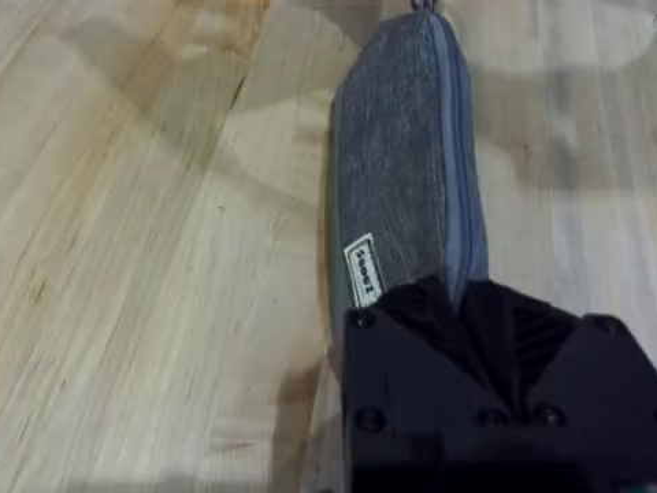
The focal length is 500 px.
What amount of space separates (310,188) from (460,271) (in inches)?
5.09

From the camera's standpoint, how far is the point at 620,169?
1.238ft

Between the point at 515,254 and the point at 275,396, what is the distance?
6.97 inches

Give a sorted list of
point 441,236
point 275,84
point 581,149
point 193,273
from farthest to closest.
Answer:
point 581,149 > point 275,84 > point 193,273 > point 441,236

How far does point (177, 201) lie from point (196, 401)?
0.375 ft

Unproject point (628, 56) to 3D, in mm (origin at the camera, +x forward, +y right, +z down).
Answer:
(450, 272, -171)

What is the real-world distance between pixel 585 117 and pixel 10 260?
40.9 cm

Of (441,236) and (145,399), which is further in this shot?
(145,399)

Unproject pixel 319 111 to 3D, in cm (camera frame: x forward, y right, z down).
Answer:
(34.4, -0.6, -9.3)

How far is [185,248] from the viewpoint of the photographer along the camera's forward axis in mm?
275

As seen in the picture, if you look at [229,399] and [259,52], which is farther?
[259,52]

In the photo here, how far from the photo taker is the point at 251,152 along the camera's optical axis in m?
0.316

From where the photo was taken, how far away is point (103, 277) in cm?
25.9

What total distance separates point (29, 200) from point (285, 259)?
0.142m

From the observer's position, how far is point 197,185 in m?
0.296

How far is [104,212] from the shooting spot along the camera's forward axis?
276mm

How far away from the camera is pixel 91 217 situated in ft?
0.897

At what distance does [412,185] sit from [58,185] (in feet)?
0.643

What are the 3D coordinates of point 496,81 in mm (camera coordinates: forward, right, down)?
(397, 133, -131)

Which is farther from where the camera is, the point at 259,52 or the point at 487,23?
the point at 487,23

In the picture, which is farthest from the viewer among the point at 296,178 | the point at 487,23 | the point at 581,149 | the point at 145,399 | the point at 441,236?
the point at 487,23

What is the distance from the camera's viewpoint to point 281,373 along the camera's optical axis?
253 millimetres

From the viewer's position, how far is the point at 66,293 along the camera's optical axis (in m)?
0.251
